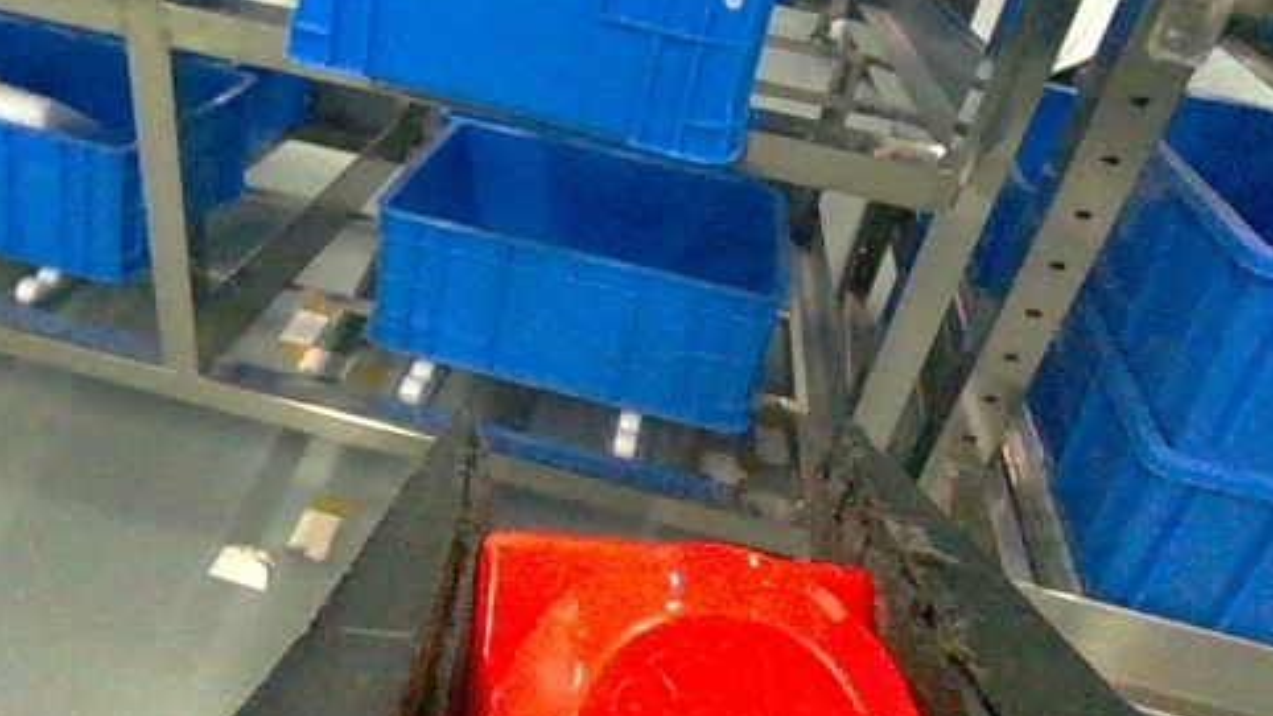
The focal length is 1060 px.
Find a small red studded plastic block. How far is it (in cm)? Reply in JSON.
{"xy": [651, 677], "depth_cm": 6.8}
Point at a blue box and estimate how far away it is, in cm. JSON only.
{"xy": [603, 276], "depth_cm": 105.0}
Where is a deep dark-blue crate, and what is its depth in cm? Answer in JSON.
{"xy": [40, 196], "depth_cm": 114.7}
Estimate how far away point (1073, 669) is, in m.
0.069
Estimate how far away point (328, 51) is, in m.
0.721
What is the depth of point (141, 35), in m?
0.864
